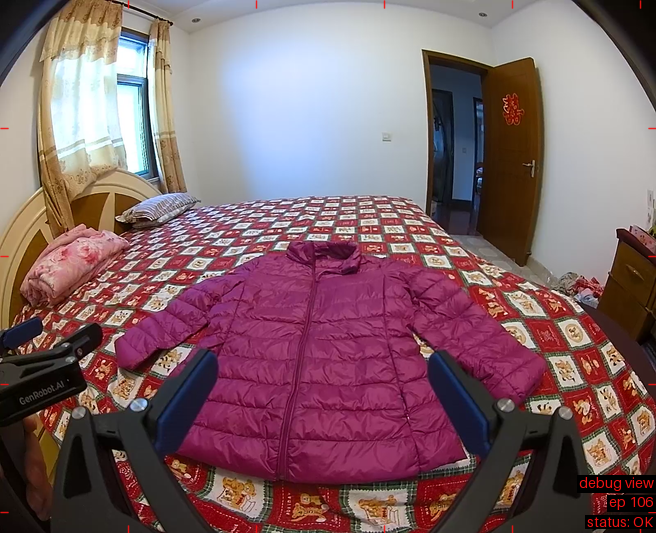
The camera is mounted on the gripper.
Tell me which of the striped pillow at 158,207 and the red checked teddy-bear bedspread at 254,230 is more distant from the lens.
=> The striped pillow is further away.
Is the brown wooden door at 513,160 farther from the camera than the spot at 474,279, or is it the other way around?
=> The more distant is the brown wooden door at 513,160.
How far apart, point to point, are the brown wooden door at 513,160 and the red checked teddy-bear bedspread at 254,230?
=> Approximately 2.42 m.
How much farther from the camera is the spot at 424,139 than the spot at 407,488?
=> The gap is 1.88 m.
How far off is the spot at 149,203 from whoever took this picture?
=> 1.38 m.
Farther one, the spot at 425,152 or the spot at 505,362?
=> I think the spot at 425,152.
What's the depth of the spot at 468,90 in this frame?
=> It's about 2.82 m away.
